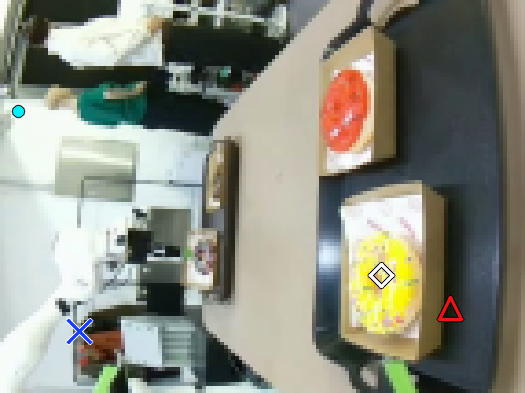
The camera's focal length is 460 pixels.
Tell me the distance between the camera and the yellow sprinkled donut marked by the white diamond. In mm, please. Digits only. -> 394
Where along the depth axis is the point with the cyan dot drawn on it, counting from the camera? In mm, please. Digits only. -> 4426
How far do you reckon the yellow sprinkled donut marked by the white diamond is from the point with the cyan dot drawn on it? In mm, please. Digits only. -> 4989
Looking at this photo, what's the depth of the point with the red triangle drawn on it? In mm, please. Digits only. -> 350
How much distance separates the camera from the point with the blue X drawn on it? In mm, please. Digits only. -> 4213
